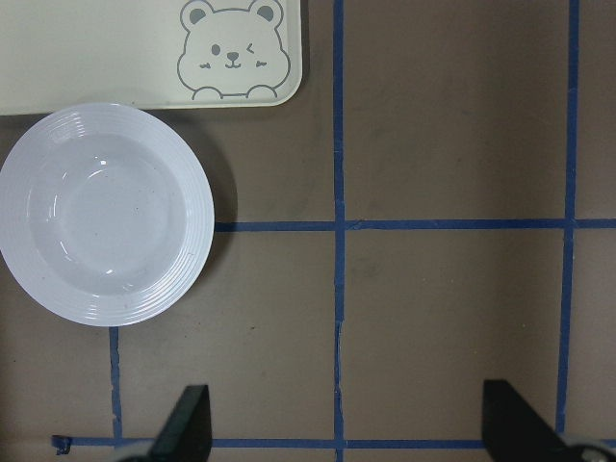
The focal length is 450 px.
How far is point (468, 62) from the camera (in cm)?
45.5
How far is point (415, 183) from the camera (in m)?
0.467
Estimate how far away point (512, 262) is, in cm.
47.0
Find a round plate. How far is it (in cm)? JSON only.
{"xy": [108, 204], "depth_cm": 47.2}
